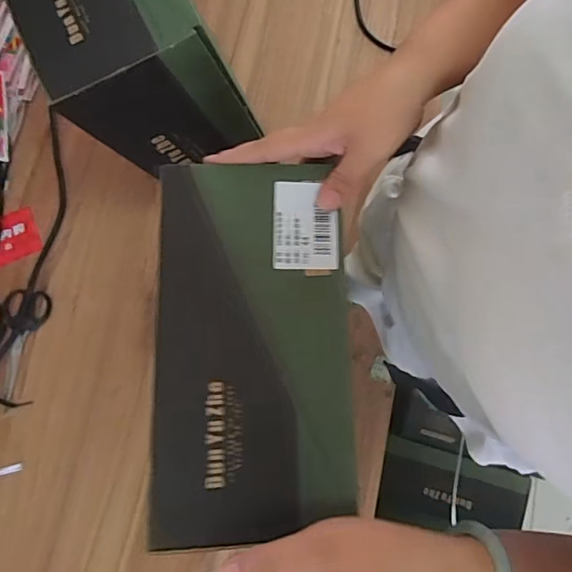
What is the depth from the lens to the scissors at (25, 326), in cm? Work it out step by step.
Edges: (41, 289), (8, 408)
True size across the line of sight ≈ 16.5 cm
Size in pixels = √((41 − 8)² + (408 − 289)²) = 123 px
Focal length ≈ 500 px
Depth = focal length × true size ÷ size in pixels = 500 × 16.5 ÷ 123 = 67.1 cm
